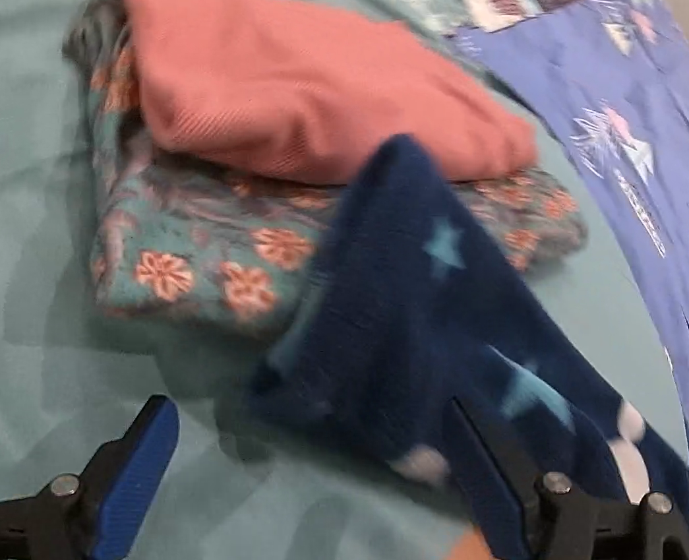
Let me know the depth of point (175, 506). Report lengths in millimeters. 99 mm, roughly.
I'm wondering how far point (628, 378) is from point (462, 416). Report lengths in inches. About 8.3 in.
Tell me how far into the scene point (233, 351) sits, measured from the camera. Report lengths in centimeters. 13.3 cm.
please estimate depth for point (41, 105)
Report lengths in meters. That's 0.124 m.
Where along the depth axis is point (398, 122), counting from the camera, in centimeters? It's about 17.3 cm away.
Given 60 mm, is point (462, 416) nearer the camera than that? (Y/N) N
